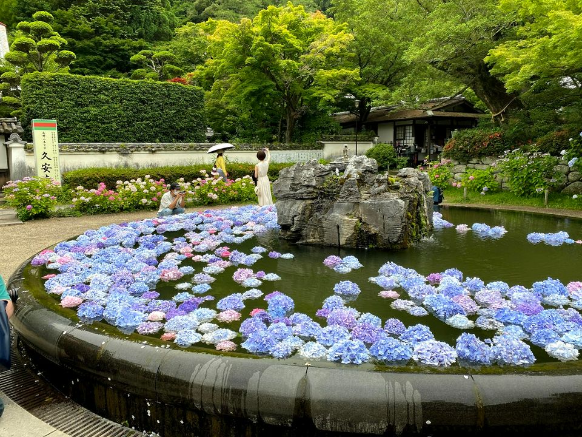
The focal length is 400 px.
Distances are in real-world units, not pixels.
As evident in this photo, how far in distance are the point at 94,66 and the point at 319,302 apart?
1180 inches

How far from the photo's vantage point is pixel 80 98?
19672 mm

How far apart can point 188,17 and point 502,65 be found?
33.6 meters

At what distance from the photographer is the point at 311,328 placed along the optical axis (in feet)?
10.1

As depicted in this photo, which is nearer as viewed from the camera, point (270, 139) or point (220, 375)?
point (220, 375)

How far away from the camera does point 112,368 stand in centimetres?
268

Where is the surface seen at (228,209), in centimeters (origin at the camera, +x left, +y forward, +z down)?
(153, 992, -22)

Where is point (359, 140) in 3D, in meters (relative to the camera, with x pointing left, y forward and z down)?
(-4.59, 27.22, -5.25)

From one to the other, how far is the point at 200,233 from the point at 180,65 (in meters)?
26.0

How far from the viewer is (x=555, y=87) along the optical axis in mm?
14859

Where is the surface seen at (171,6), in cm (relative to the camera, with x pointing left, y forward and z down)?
(1115, 3762, -1973)

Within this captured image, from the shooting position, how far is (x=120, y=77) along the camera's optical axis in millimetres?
27406

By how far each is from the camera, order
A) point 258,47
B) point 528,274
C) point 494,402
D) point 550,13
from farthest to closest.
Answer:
point 258,47 > point 550,13 > point 528,274 > point 494,402

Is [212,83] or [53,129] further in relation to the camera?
[212,83]

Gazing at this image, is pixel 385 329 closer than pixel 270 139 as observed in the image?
Yes

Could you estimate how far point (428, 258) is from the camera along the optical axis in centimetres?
530

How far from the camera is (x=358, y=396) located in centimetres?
221

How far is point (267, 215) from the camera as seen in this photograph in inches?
323

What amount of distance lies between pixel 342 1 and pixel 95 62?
17902 mm

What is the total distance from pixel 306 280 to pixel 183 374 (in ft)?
7.33

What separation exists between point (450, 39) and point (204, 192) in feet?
34.3

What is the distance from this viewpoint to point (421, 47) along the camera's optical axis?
16.1 metres

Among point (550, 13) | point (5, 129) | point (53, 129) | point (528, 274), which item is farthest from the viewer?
point (5, 129)
